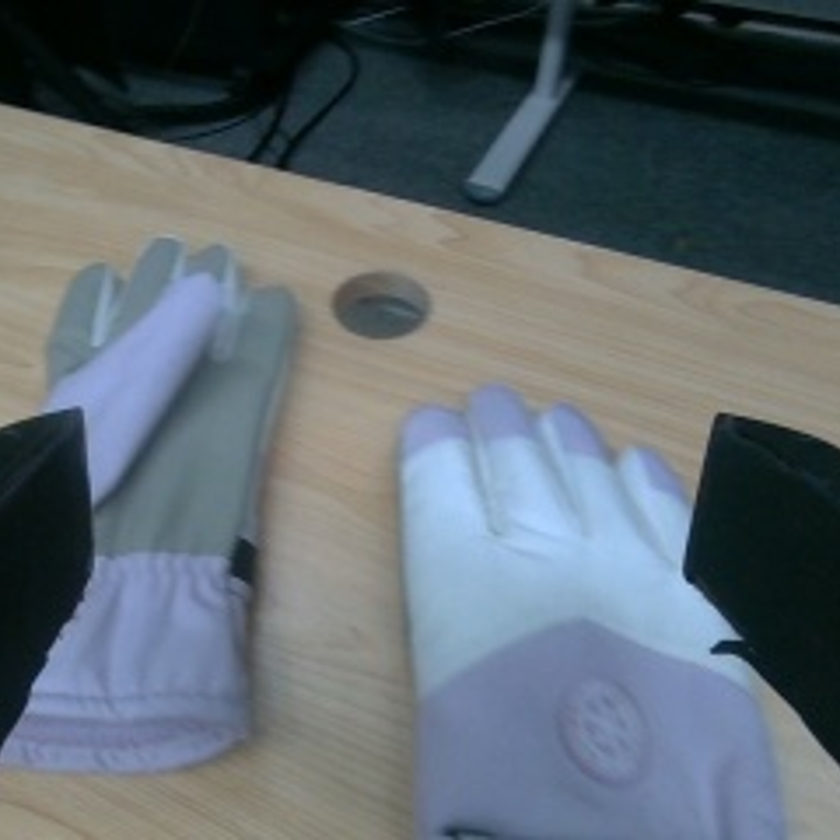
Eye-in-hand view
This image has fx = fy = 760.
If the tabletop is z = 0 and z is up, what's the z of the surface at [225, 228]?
Approx. 0 millimetres

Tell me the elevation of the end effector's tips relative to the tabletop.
Approx. 172 millimetres

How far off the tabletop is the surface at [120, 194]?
Approx. 0 millimetres

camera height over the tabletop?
Approx. 266 millimetres

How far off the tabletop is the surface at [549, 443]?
Approx. 27 millimetres

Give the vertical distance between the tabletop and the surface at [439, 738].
Approx. 28 millimetres

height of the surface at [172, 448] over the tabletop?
Approx. 22 millimetres

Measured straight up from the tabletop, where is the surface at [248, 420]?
Approx. 21 millimetres

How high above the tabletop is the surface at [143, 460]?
Approx. 22 millimetres

